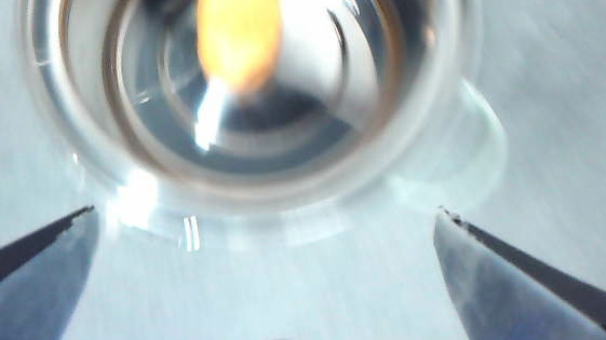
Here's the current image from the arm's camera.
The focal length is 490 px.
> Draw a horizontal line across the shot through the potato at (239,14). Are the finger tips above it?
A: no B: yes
A
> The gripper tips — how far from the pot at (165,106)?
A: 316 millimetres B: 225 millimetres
B
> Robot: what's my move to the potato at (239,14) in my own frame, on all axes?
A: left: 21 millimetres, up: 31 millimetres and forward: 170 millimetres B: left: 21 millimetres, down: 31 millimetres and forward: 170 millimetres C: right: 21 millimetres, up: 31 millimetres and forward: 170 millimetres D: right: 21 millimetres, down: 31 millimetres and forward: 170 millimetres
A
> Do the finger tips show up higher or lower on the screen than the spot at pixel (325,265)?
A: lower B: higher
B
